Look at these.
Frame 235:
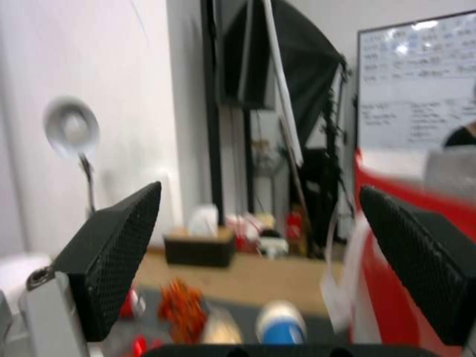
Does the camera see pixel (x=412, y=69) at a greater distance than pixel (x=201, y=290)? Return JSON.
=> {"answer": true}
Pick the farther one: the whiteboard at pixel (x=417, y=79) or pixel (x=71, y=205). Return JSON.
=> {"answer": "whiteboard at pixel (x=417, y=79)"}
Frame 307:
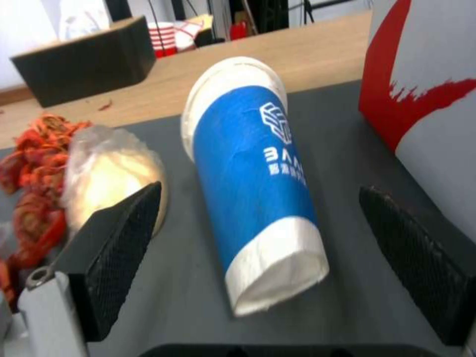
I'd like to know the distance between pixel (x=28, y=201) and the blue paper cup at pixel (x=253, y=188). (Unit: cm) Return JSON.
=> {"answer_cm": 23}
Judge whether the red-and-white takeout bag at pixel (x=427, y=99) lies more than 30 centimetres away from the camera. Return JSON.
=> {"answer": false}
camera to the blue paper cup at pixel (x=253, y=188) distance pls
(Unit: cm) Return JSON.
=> {"answer_cm": 14}
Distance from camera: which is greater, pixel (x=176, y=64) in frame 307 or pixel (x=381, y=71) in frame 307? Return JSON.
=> {"answer": "pixel (x=176, y=64) in frame 307"}
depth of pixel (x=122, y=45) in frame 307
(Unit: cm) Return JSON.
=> {"answer_cm": 43}
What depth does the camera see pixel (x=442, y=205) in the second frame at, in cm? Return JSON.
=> {"answer_cm": 15}
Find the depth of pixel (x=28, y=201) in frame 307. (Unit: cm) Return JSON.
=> {"answer_cm": 23}
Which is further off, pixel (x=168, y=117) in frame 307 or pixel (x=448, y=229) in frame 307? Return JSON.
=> {"answer": "pixel (x=168, y=117) in frame 307"}
